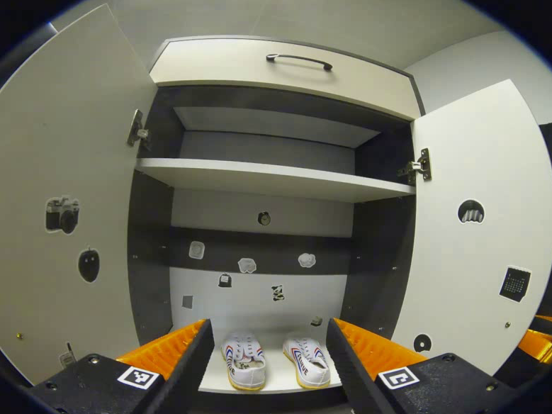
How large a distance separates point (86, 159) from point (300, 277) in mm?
562

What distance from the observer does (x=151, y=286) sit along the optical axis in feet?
1.33

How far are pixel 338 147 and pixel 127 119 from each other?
55.4cm

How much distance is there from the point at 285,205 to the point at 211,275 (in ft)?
0.93

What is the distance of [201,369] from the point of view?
90 mm

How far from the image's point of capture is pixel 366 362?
7.8 cm

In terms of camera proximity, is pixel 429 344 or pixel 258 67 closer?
pixel 429 344

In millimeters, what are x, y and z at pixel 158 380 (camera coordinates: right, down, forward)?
(-45, 74, 52)

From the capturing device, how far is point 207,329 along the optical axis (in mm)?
121

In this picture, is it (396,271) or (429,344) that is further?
(396,271)

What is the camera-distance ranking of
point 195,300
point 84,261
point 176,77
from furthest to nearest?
point 195,300 > point 176,77 > point 84,261

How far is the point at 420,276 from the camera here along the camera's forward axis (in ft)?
1.06

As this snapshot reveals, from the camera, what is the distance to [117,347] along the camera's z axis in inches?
7.40

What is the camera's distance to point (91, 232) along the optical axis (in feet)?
0.59

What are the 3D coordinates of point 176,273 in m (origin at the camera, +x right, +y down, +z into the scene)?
(-0.270, 0.201, 0.543)

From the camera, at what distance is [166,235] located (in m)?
0.52

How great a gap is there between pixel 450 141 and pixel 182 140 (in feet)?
2.06

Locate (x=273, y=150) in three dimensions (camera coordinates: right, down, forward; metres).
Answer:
(-0.005, -0.178, 0.613)

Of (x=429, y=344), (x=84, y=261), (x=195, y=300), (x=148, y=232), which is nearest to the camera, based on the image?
(x=84, y=261)

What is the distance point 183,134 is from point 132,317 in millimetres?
533

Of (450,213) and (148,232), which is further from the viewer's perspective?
(148,232)

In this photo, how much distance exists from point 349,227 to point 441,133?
376 mm

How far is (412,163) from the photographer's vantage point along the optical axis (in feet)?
1.20
